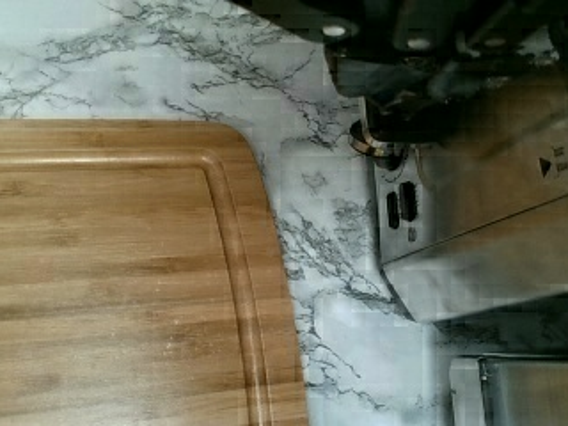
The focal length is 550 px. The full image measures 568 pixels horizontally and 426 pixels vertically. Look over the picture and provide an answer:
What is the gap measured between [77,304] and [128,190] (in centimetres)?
5.3

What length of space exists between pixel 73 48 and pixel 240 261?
137 mm

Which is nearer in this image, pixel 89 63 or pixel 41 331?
pixel 41 331

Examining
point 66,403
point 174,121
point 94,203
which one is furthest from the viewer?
point 174,121

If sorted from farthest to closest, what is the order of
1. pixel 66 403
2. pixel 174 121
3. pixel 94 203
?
pixel 174 121
pixel 94 203
pixel 66 403

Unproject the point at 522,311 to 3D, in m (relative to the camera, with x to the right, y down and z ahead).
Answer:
(0.128, 0.053, 0.292)

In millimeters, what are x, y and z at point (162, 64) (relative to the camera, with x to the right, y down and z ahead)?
(-63, -76, 283)

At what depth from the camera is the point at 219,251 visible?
250mm

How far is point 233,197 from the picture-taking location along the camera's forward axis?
0.257 metres

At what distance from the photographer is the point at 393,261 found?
242 millimetres

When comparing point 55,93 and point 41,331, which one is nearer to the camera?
point 41,331

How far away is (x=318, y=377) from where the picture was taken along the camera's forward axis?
263 millimetres

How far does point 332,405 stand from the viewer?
261 mm

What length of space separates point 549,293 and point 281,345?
120mm

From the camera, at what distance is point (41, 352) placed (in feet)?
0.739

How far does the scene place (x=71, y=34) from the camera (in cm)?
27.8

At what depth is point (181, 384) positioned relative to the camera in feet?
0.765

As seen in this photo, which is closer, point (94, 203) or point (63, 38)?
point (94, 203)

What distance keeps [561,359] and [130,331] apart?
166mm

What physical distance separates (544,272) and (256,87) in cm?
18.1

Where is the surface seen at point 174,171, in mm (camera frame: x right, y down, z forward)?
(-51, -19, 255)

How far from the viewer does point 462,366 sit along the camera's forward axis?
226mm

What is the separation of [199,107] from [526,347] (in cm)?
21.2
